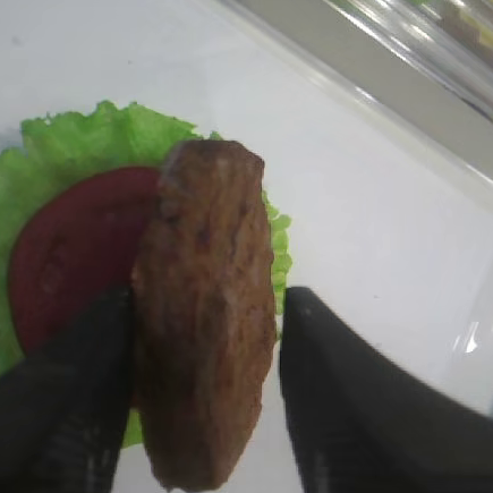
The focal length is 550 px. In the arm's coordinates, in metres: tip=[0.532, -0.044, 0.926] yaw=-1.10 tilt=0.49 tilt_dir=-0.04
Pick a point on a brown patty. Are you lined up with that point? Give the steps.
Brown patty: at (203, 328)
Where the gripper would land: (210, 327)
Error right in the picture ≈ -0.004 m
Error up in the picture ≈ 0.002 m
Picture right, in the arm's axes = (cos(yaw), sin(yaw)) = (cos(-1.10), sin(-1.10)) = (0.454, -0.891)
Picture up, in the arm's axes = (-sin(yaw), cos(yaw)) = (0.891, 0.454)
Move = error right · picture right + error up · picture up = -0.004 · (0.454, -0.891) + 0.002 · (0.891, 0.454) = (0.000, 0.004) m
Goal = tip + move = (0.532, -0.044) + (0.000, 0.004) = (0.532, -0.040) m
Length of the move = √(0.000² + 0.004²) = 0.004 m
Lined up (within 0.02 m)? 0.004 < 0.02, so yes
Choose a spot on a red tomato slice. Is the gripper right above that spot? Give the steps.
Red tomato slice: at (67, 261)
Where the gripper would land: (210, 327)
Error right in the picture ≈ -0.030 m
Error up in the picture ≈ 0.012 m
Picture right, in the arm's axes = (cos(yaw), sin(yaw)) = (cos(-1.10), sin(-1.10)) = (0.454, -0.891)
Picture up, in the arm's axes = (-sin(yaw), cos(yaw)) = (0.891, 0.454)
Move = error right · picture right + error up · picture up = -0.030 · (0.454, -0.891) + 0.012 · (0.891, 0.454) = (-0.003, 0.032) m
Goal = tip + move = (0.532, -0.044) + (-0.003, 0.032) = (0.529, -0.012) m
Length of the move = √((-0.003)² + 0.032²) = 0.032 m
Lined up (within 0.02 m)? 0.032 ≥ 0.02, so no
